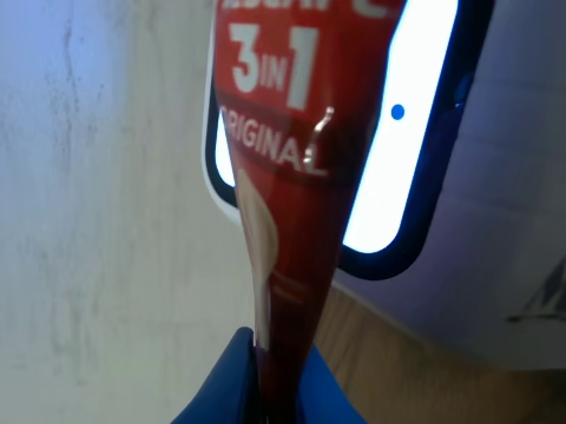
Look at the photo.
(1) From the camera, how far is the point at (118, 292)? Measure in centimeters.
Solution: 22.2 centimeters
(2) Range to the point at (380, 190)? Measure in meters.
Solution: 0.086 meters
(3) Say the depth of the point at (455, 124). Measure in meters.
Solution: 0.071 meters
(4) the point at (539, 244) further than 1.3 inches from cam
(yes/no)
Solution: Yes
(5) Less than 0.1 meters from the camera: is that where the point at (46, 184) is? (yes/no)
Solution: No
